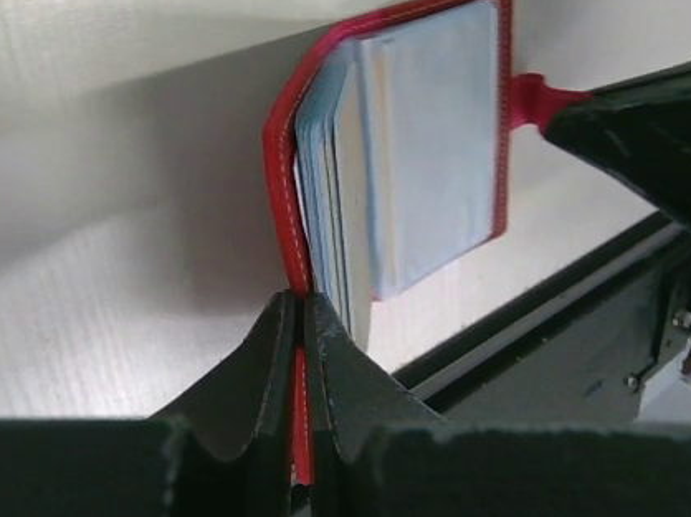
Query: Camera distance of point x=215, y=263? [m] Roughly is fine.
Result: Estimated at 0.19m.
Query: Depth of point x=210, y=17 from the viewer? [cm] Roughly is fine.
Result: Around 16cm.
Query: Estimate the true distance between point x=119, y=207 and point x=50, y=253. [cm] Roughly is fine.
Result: I get 2cm.
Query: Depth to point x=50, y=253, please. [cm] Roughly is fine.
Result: I'd estimate 15cm.
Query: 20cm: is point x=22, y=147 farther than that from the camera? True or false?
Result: false
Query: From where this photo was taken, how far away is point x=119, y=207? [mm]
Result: Approximately 162mm.
